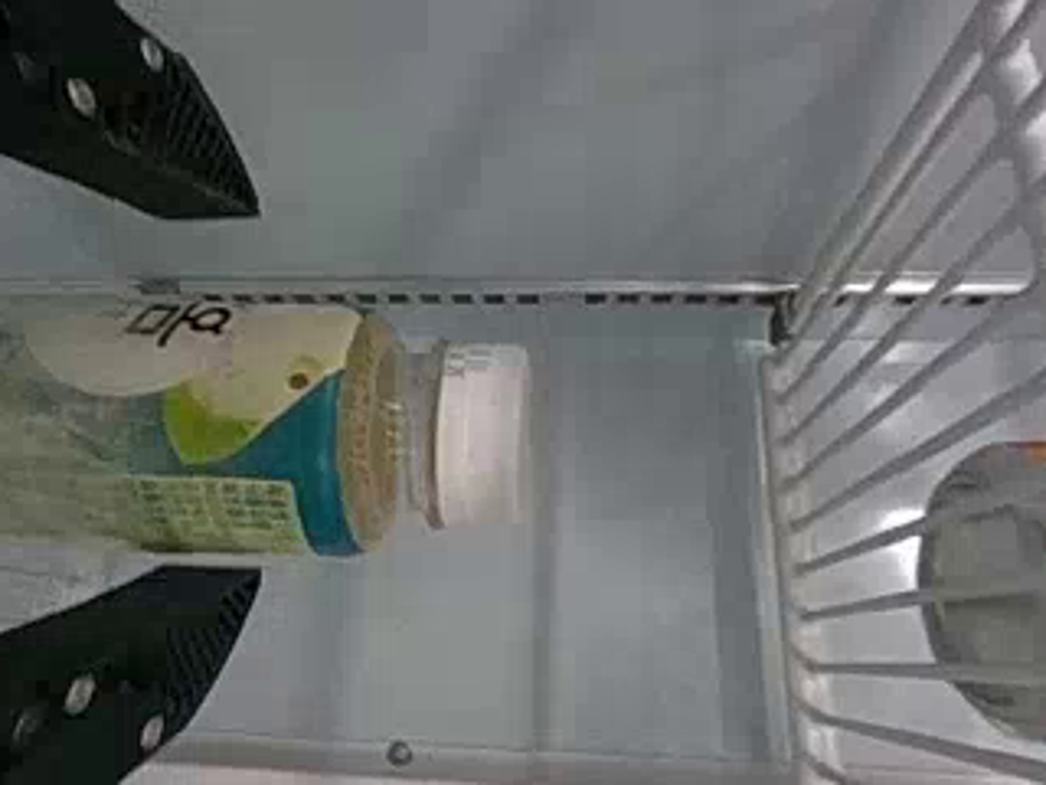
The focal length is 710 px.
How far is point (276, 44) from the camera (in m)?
0.187
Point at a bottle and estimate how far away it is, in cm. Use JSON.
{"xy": [201, 426], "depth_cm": 13.0}
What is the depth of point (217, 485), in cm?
13.1
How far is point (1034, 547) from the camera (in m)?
0.137
